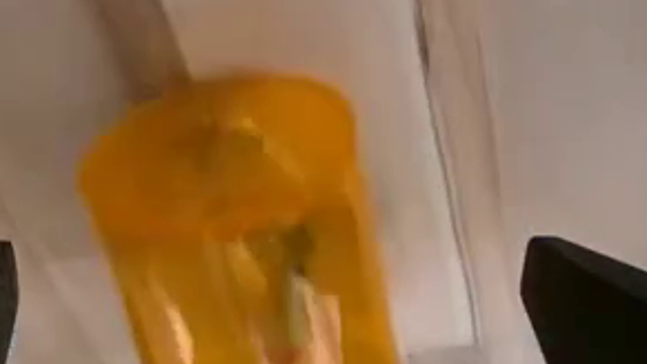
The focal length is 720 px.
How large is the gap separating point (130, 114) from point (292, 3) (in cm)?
3.3

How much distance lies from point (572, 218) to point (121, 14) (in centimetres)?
8.2

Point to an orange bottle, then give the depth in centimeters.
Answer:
(252, 309), 10.4 centimeters

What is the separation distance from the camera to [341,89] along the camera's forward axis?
0.371 feet

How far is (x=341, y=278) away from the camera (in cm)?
10.8

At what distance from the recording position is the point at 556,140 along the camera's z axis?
0.393ft

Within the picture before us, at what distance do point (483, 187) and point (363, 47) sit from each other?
3.3cm

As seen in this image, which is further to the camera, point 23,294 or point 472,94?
point 23,294

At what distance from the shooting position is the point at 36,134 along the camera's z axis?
117mm

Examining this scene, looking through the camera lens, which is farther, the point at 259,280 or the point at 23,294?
the point at 23,294

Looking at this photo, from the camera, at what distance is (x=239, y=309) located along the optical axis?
10.4cm

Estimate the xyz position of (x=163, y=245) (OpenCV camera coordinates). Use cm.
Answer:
(-2.3, 0.9, 10.1)

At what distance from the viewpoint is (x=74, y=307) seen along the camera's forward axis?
143 millimetres

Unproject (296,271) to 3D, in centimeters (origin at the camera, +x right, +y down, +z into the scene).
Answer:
(-0.4, 1.3, 10.4)

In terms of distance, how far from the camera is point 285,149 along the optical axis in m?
0.105

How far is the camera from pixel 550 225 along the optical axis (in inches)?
5.14

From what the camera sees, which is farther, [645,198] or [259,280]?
[645,198]

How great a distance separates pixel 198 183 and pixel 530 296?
2.04 inches
